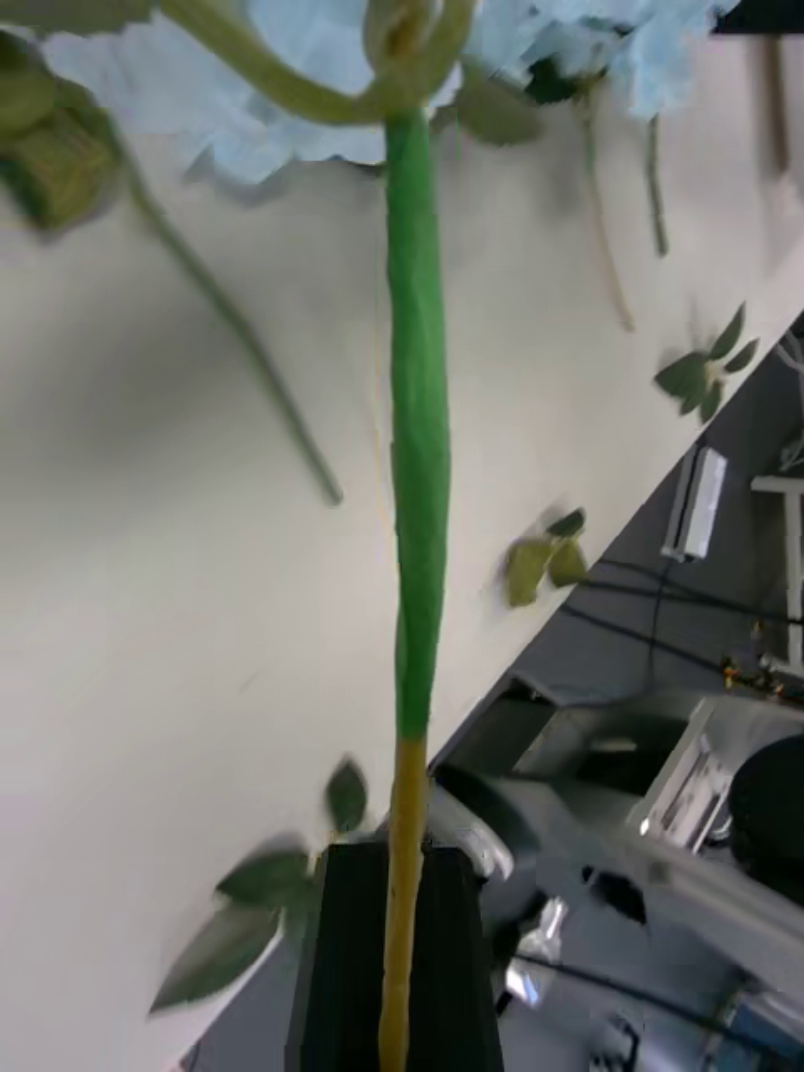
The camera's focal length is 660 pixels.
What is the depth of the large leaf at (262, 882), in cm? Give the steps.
Physical size ≈ 2.9 cm
Edges: (262, 855), (262, 907)
Size in the image = 907 - 855 = 52 px
Distance = focal length * physical size / size in the image = 660 * 2.9 / 52 = 36.8 cm
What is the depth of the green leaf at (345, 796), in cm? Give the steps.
Physical size ≈ 4.5 cm
Edges: (345, 759), (345, 833)
Size in the image = 833 - 759 = 74 px
Distance = focal length * physical size / size in the image = 660 * 4.5 / 74 = 40.1 cm
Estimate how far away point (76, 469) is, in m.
0.269
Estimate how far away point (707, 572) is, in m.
2.613
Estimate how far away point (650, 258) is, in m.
0.547
